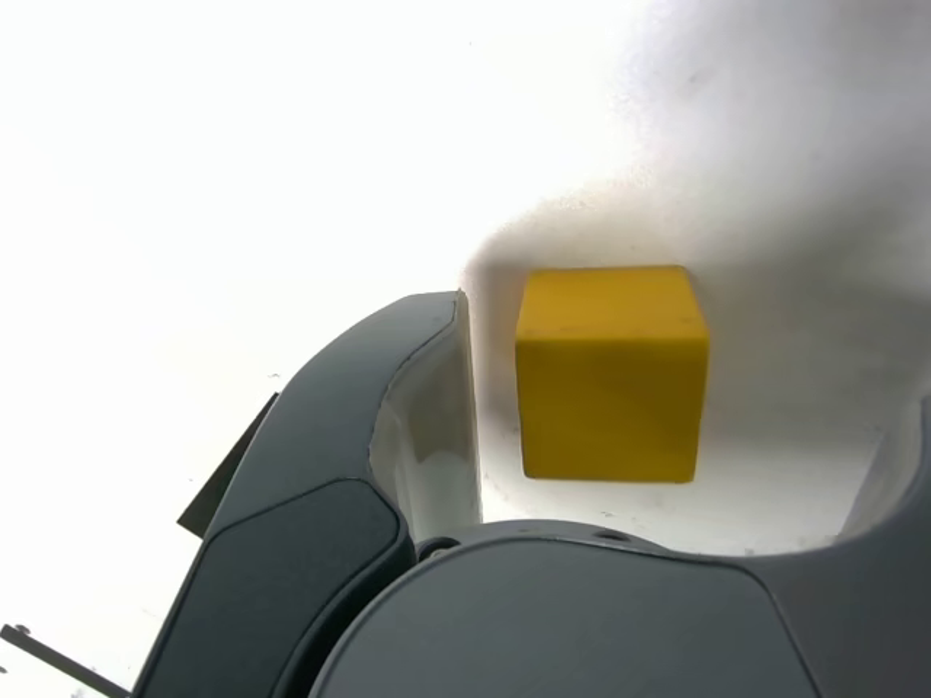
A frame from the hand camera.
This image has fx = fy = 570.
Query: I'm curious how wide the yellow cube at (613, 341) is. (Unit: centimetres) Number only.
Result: 4.0
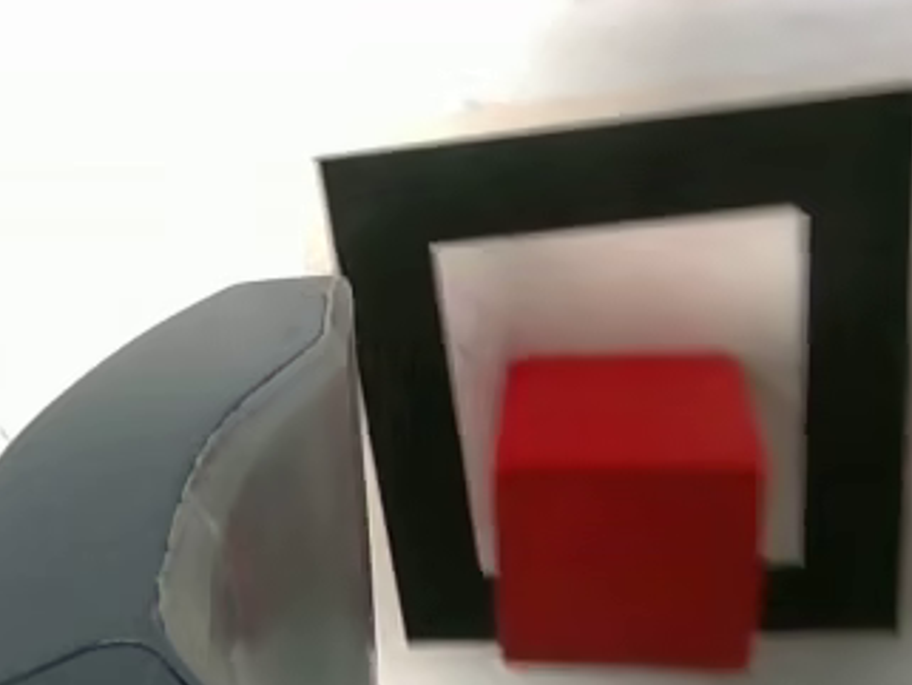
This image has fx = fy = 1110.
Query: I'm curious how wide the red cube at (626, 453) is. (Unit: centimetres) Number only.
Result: 3.9
